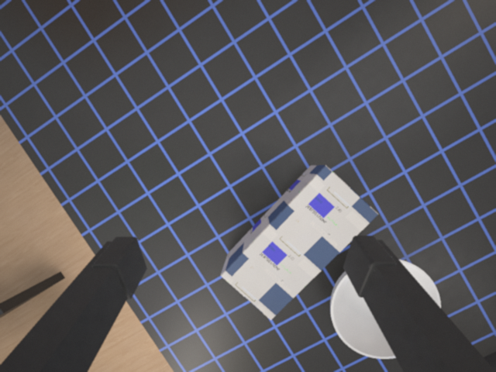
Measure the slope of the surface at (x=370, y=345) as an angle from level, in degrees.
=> 59
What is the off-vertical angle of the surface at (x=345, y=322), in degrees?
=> 45
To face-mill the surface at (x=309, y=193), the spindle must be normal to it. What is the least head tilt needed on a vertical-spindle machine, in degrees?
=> 0
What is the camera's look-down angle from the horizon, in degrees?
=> 84
